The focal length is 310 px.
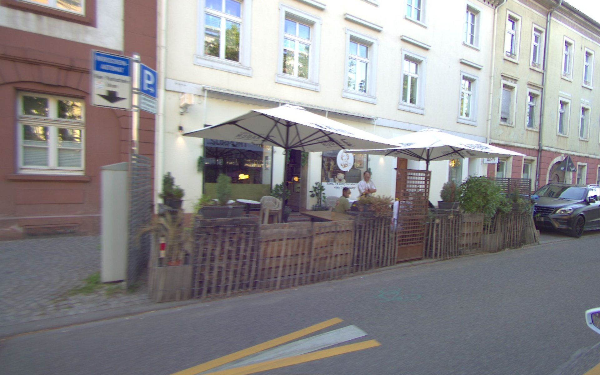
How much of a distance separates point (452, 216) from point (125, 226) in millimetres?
6442

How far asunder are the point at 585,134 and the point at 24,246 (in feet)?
93.5

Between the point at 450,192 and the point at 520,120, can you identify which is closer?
the point at 450,192

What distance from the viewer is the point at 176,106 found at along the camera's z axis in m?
7.87

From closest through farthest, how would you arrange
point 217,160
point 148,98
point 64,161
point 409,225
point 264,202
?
point 148,98, point 409,225, point 64,161, point 264,202, point 217,160

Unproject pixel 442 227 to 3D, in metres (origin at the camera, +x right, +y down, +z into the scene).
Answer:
(3.05, 0.79, 6.68)

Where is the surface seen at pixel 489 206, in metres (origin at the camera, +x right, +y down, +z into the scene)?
(4.45, 0.38, 7.31)

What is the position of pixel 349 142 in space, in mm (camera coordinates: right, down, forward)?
(1085, -1040, 7074)

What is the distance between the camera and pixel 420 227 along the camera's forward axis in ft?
21.2

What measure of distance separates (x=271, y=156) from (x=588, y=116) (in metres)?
23.3

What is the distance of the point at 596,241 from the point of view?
8915 millimetres

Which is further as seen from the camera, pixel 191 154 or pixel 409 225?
pixel 191 154

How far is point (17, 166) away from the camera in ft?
21.4

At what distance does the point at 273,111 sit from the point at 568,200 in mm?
10813

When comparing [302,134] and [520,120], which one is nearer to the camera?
[302,134]

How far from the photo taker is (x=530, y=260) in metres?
6.52

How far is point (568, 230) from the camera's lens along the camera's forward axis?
10.1 m

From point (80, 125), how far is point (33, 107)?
1130mm

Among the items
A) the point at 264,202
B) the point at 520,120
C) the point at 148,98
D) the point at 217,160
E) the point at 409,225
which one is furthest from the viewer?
the point at 520,120

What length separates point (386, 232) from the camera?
5.94 meters

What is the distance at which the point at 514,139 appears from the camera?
16782 mm

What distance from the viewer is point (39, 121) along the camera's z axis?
6635 millimetres

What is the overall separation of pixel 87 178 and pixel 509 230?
1050 cm
